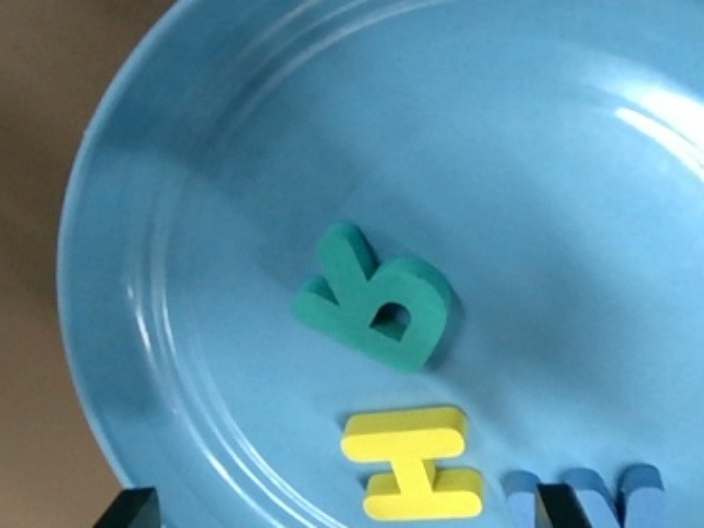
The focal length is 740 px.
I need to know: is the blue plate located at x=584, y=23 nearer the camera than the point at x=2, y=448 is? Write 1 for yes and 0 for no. 1
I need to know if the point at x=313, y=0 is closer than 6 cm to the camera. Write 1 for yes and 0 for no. 0
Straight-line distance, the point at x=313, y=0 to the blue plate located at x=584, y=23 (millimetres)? 50
